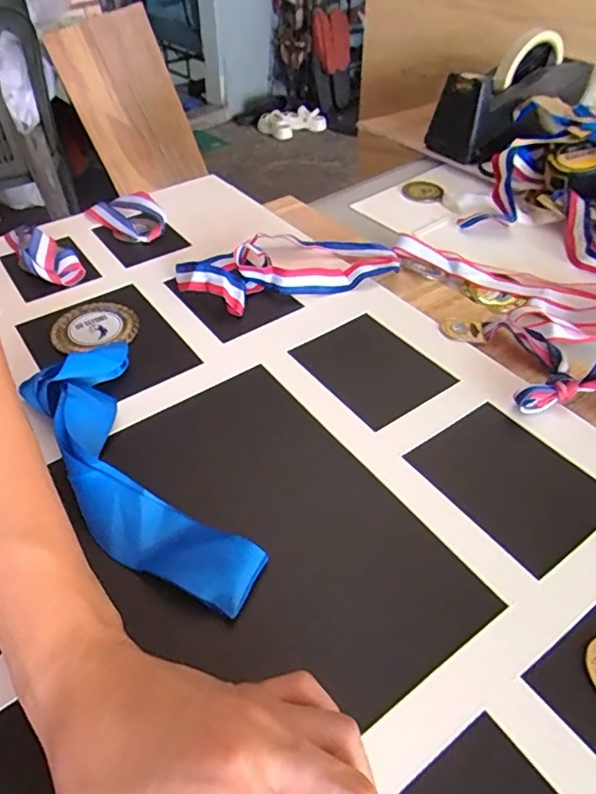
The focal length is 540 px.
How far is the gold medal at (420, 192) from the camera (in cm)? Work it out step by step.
Edges: (401, 191), (444, 191)
Actual size ≈ 5.3 cm
Size in pixels = 444 − 401 = 43 px
Depth = focal length × actual size ÷ size in pixels = 540 × 5.3 ÷ 43 = 66.6 cm
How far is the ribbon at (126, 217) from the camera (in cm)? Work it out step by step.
Edges: (86, 216), (166, 217)
Actual size ≈ 8.8 cm
Size in pixels = √((166 − 86)² + (217 − 216)²) = 80 px
Depth = focal length × actual size ÷ size in pixels = 540 × 8.8 ÷ 80 = 59.4 cm
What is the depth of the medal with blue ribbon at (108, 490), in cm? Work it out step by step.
Edges: (64, 358), (234, 620)
Actual size ≈ 22.0 cm
Size in pixels = √((234 − 64)² + (620 − 358)²) = 312 px
Depth = focal length × actual size ÷ size in pixels = 540 × 22.0 ÷ 312 = 38.1 cm
